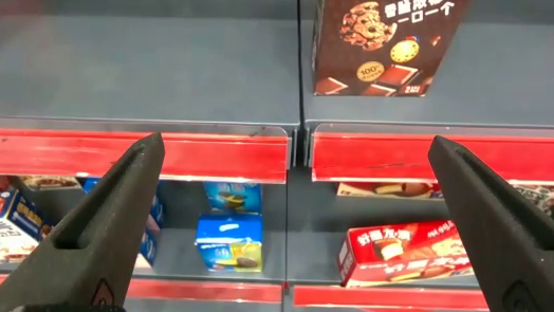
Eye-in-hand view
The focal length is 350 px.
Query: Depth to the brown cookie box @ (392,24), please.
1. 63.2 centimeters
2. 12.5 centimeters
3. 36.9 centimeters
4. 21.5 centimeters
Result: 4
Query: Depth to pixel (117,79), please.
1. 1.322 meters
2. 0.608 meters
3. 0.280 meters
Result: 3
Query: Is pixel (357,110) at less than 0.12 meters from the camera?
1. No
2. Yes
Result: 1
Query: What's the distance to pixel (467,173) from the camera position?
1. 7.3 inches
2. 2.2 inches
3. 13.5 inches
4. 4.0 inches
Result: 4
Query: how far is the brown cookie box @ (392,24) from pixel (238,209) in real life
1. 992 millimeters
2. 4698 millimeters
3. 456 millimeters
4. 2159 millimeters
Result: 3
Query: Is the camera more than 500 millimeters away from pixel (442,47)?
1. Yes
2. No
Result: 2
